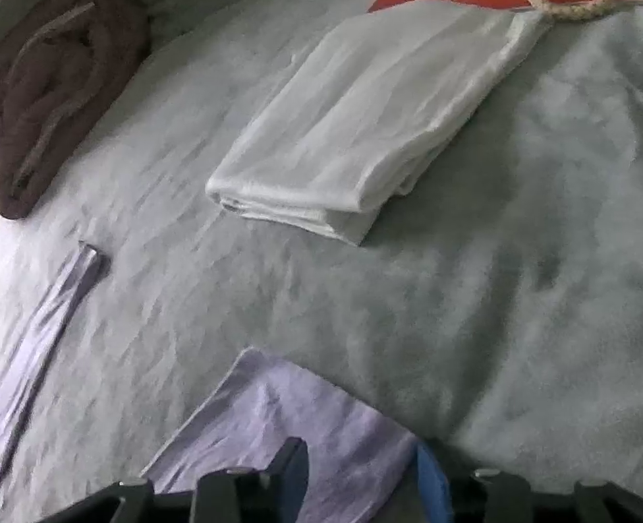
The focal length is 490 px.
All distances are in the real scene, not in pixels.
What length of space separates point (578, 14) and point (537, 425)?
0.227m

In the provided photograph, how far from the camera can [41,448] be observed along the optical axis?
295 mm

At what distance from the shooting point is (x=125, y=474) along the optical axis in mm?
221

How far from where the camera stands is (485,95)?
22.2 cm

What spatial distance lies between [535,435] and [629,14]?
0.756 feet

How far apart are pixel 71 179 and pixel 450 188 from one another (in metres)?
0.674

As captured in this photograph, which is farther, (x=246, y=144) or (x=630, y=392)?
(x=246, y=144)

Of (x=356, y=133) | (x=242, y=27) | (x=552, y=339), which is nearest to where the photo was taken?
(x=552, y=339)

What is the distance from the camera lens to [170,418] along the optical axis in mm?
226

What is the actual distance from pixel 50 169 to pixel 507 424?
95.4 centimetres

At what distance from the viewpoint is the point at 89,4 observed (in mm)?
833

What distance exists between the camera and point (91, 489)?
232 millimetres

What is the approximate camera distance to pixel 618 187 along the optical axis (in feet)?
0.498

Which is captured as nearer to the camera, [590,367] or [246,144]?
[590,367]

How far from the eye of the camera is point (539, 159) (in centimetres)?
18.3

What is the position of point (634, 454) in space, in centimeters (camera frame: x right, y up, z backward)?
(8.1, -4.8, -10.2)

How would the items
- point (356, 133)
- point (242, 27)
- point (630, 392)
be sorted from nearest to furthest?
1. point (630, 392)
2. point (356, 133)
3. point (242, 27)

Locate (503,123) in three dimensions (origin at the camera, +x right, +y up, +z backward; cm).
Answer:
(8.1, 6.5, -20.8)

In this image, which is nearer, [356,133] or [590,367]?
[590,367]

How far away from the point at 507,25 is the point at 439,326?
188 millimetres

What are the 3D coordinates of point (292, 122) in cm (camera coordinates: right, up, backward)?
(-1.8, 8.2, -28.0)

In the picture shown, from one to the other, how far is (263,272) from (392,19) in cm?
18.8

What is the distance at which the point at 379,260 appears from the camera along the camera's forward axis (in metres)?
0.204
